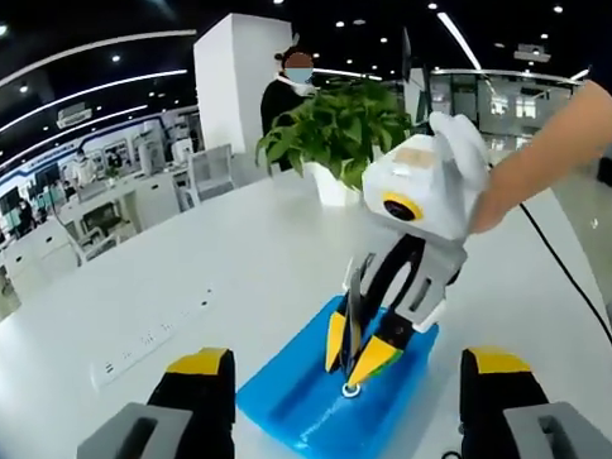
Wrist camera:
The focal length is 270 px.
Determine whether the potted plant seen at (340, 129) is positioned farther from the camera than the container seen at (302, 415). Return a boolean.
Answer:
true
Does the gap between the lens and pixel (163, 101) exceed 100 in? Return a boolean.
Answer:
true
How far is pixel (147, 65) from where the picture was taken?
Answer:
3.343 m
